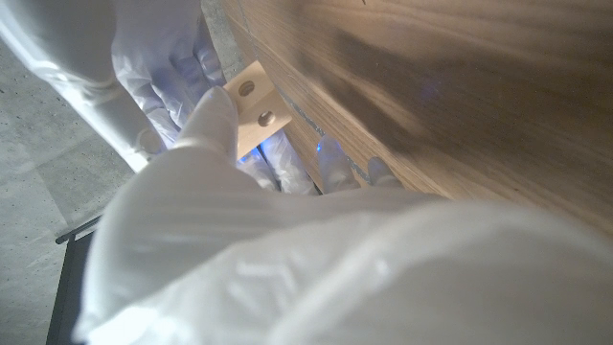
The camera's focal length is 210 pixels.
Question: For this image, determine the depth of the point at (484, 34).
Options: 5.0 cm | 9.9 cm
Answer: 9.9 cm

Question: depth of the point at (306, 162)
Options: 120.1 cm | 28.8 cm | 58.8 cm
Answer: 58.8 cm

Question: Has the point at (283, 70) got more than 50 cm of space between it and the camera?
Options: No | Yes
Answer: No

